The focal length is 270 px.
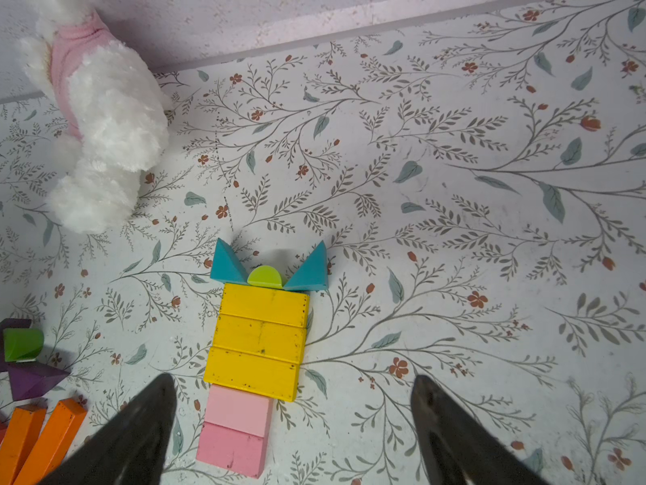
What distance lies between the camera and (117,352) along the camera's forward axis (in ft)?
0.937

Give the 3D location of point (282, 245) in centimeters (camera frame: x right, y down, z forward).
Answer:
(-4.7, 0.3, 29.9)

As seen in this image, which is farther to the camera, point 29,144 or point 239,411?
point 29,144

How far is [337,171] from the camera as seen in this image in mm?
316

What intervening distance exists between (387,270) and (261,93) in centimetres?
27.7

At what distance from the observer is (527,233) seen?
27.3cm

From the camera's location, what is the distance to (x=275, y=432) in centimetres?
24.8

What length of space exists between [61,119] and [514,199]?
2.182 ft

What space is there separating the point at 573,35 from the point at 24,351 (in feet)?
2.309

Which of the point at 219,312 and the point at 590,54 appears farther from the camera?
the point at 590,54

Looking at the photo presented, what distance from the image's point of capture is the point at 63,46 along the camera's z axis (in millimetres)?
299

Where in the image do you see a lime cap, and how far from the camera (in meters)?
(265,277), 0.259 meters

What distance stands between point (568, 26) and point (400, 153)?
0.756 feet

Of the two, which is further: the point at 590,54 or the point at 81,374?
the point at 590,54

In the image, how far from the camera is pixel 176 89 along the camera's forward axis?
15.21 inches

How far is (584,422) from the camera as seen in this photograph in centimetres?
22.9

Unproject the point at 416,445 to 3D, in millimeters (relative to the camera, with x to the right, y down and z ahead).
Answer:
(75, 155, 235)

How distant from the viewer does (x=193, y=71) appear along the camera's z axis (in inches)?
15.46
